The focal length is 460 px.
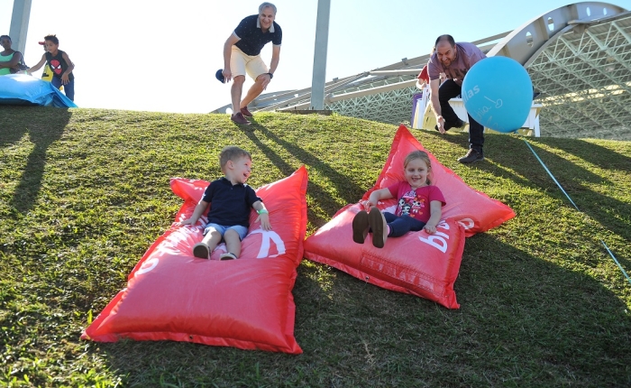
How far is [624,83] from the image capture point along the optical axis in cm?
3256

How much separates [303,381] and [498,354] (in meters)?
1.18

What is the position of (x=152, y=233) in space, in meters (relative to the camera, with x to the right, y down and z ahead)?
(-1.39, 0.34, 3.97)

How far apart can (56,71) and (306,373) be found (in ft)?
28.6

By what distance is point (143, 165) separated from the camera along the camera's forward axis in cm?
537

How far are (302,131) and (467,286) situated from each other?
4347 mm

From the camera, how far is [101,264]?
3459mm

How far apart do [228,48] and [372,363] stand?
5228 millimetres

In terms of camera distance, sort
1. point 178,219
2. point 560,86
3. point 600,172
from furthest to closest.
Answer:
point 560,86 → point 600,172 → point 178,219

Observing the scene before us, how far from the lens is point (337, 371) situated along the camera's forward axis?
2541 mm

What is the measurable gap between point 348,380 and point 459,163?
417 cm

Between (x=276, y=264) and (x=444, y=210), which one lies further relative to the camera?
(x=444, y=210)

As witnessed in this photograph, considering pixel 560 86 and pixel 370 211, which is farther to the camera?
pixel 560 86

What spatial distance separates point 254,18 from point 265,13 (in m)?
0.26

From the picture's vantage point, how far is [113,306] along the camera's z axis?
9.25 ft

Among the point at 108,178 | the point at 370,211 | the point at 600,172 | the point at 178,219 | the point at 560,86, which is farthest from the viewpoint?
the point at 560,86

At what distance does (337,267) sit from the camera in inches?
139

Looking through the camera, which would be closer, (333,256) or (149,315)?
(149,315)

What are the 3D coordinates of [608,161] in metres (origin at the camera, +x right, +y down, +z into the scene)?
(4.12, -0.46, 6.54)

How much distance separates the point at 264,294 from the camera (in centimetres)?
277

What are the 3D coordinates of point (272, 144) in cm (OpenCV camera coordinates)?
(-59, -67, 637)

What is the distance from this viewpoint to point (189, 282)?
108 inches

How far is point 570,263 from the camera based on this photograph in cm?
379
